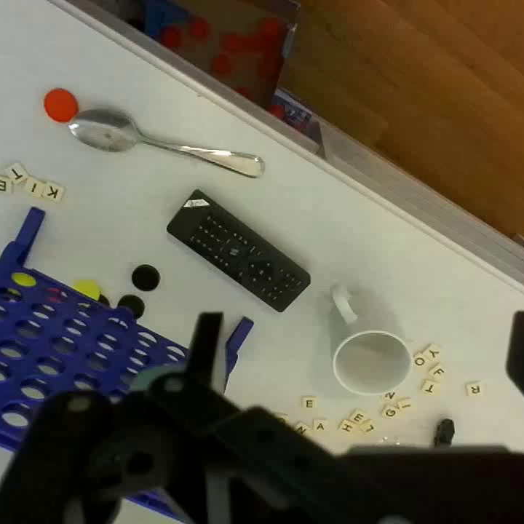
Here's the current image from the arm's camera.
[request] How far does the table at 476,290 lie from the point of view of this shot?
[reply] The depth is 61.0cm.
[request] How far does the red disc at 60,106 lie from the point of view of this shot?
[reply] The depth is 53.4cm.
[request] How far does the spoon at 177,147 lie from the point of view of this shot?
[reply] The depth is 54.3cm.
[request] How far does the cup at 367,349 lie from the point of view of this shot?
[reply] The depth is 58.9cm.
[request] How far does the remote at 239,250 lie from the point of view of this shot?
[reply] The depth is 57.4cm.
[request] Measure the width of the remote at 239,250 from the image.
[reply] 5.9cm or so.
